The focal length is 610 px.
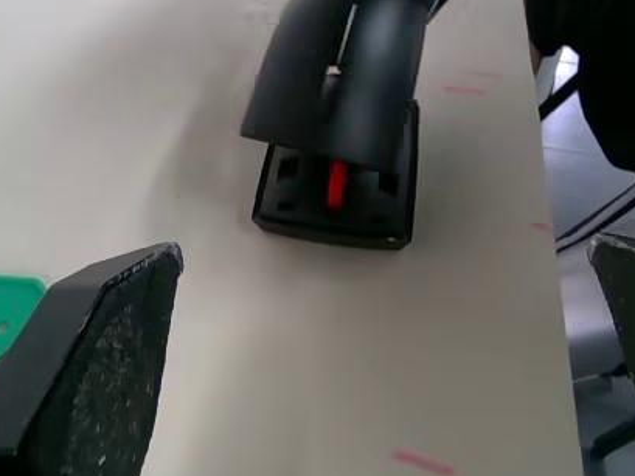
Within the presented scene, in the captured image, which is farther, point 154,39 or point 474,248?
point 154,39

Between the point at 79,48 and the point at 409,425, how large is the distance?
246mm

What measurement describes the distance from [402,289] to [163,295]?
0.417 ft

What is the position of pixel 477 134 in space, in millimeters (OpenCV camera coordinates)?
(73, -47, 274)

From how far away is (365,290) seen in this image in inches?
8.26

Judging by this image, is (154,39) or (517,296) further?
(154,39)

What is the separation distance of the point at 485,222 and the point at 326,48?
3.55 inches

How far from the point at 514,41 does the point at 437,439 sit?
248mm

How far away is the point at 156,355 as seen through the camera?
91mm

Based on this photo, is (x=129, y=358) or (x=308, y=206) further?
(x=308, y=206)

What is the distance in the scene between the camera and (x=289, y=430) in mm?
173

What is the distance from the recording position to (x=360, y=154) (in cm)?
19.7

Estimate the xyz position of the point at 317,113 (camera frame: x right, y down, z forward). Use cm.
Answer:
(0.0, -4.0, 19.7)

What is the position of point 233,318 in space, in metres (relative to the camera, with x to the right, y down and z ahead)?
(-0.026, 0.026, 0.199)

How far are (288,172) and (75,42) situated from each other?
0.525 ft

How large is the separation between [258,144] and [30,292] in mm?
108

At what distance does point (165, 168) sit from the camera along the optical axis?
247 millimetres

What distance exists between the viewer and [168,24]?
329 millimetres

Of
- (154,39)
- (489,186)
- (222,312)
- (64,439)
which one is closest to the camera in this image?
(64,439)

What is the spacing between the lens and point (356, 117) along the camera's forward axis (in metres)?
0.20

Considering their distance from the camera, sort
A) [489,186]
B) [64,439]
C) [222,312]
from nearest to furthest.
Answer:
[64,439] → [222,312] → [489,186]

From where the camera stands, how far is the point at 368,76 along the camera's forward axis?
0.665 ft

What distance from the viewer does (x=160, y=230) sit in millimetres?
224
